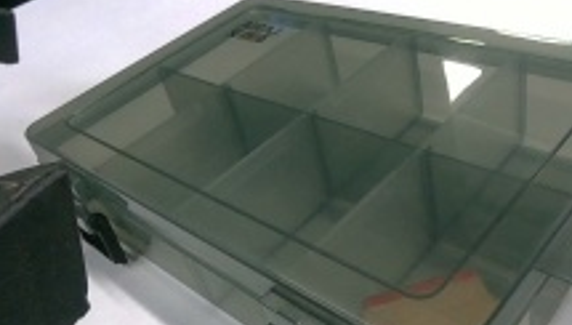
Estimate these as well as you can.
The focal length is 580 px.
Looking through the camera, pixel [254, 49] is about 260 millimetres away.
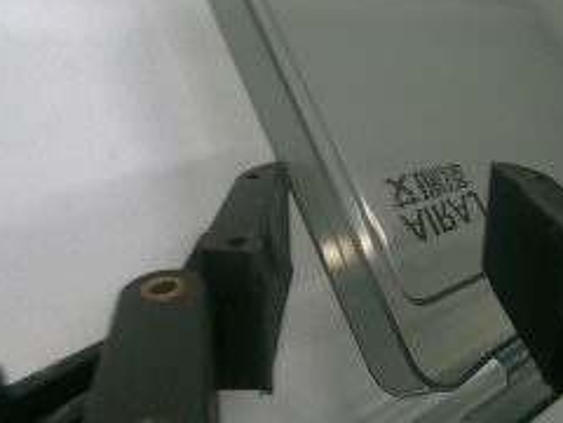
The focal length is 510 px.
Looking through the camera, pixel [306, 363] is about 107 millimetres away.
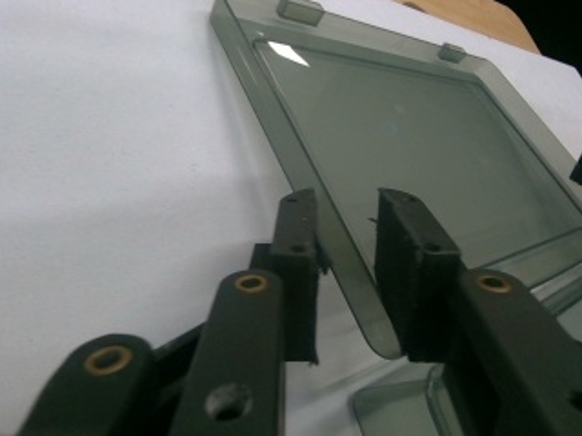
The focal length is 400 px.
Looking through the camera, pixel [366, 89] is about 180 millimetres away.
